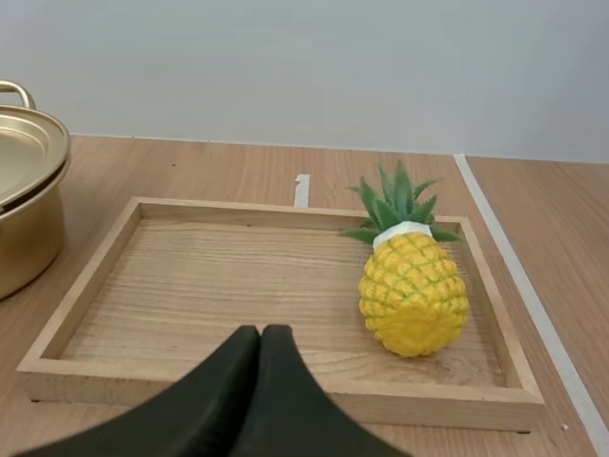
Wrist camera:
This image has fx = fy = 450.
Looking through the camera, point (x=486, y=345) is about 270 millimeters away.
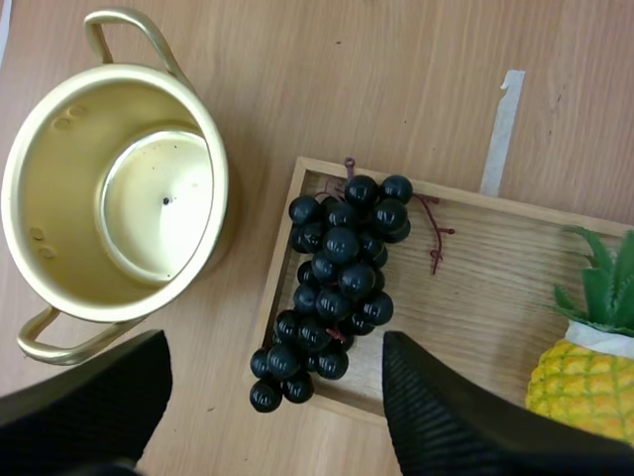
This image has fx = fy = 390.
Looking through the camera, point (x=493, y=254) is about 251 millimeters away.
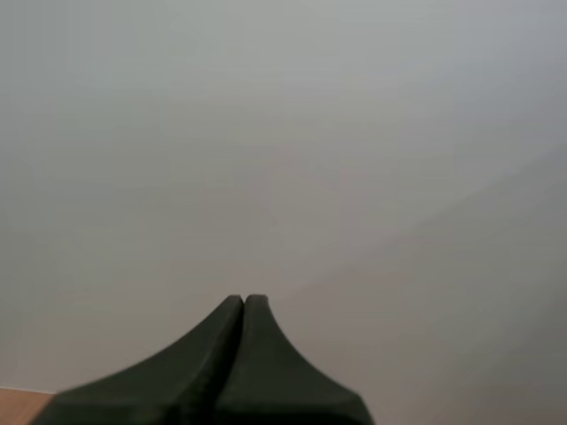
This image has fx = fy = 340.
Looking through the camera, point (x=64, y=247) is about 511 millimeters away.
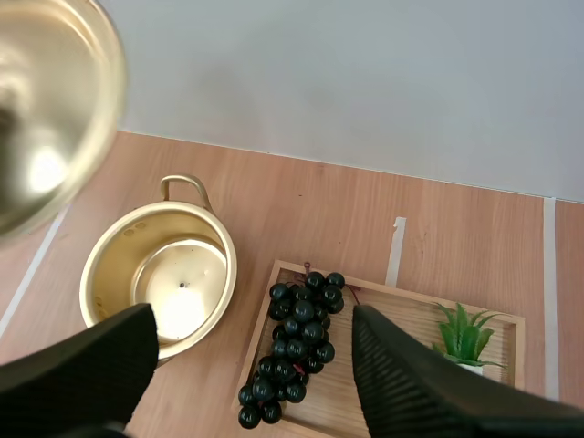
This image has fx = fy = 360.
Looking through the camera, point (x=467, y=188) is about 433 millimeters away.
